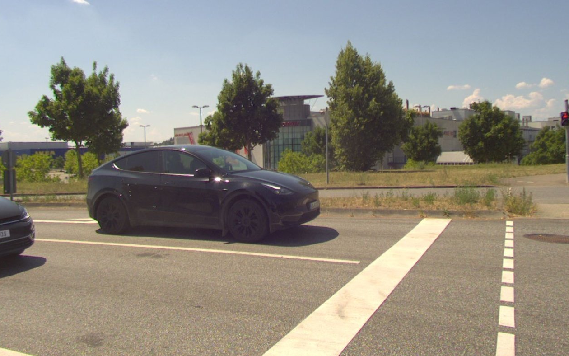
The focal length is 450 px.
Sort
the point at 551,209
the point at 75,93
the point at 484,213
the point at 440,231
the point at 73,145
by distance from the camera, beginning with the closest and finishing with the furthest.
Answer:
the point at 440,231 < the point at 484,213 < the point at 551,209 < the point at 75,93 < the point at 73,145

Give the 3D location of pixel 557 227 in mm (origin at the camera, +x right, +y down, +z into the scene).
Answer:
(5040, 870, 8552)

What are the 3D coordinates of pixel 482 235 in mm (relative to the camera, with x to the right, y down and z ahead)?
(3307, 935, 7746)

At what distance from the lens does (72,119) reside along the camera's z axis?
28.8 m

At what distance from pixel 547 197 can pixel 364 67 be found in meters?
17.0

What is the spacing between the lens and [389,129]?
2973 centimetres

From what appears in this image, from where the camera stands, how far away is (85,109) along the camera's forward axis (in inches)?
1142

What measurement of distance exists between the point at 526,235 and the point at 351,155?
21.5m

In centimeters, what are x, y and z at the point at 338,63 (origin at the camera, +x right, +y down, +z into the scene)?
(359, -738, 2952)

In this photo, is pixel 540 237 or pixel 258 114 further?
pixel 258 114

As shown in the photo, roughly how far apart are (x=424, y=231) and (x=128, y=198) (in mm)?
5422

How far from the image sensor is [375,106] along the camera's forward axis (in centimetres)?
2763

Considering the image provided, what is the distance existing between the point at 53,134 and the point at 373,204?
25.4 meters

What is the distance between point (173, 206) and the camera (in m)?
7.73

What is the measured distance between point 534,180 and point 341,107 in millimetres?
11933

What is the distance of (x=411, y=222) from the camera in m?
9.21

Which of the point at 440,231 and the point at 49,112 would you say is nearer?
the point at 440,231

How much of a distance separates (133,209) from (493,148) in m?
40.4

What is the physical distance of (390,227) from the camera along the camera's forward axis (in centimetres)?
875

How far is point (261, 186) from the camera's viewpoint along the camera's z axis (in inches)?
293

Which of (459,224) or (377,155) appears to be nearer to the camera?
(459,224)

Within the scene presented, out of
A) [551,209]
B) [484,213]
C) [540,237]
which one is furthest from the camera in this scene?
[551,209]

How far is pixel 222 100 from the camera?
32.8 m
